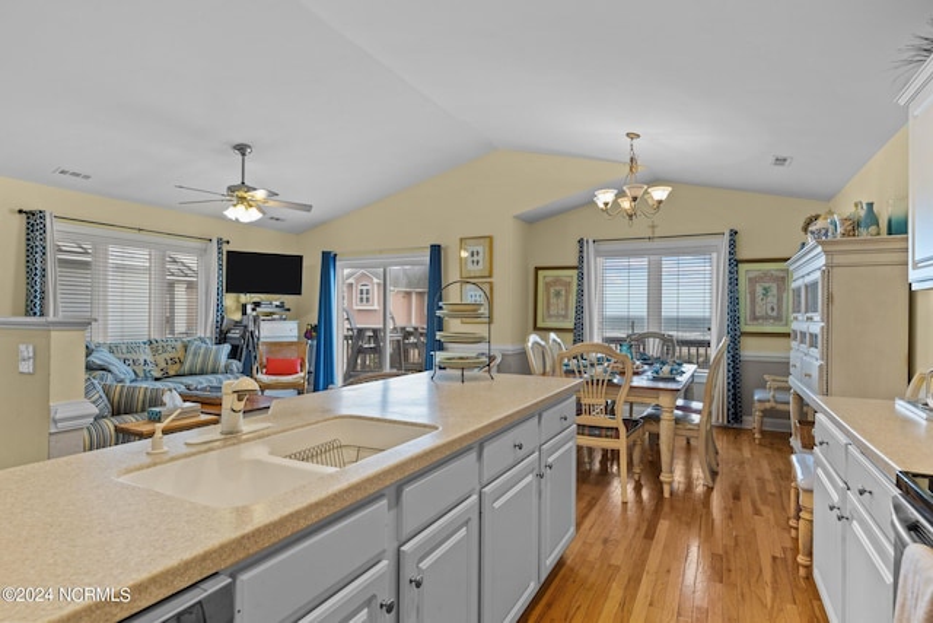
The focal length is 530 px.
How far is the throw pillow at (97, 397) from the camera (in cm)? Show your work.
Edges: (87, 376), (104, 418)
Actual size ~ 33.5 cm
Size in pixels = sqrt((104 - 87)**2 + (418 - 376)**2) = 45 px
Distance from the camera = focal length * actual size / size in pixels = 530 * 33.5 / 45 = 394.6 cm
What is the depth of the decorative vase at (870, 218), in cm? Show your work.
Edges: (869, 201), (869, 236)
Actual size ~ 20.8 cm
Size in pixels = 236 - 201 = 35 px
Distance from the camera = focal length * actual size / size in pixels = 530 * 20.8 / 35 = 315.0 cm
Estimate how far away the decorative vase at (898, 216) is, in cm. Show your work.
Edges: (897, 197), (897, 235)
Actual size ~ 22.0 cm
Size in pixels = 235 - 197 = 38 px
Distance from the camera = focal length * actual size / size in pixels = 530 * 22.0 / 38 = 306.8 cm
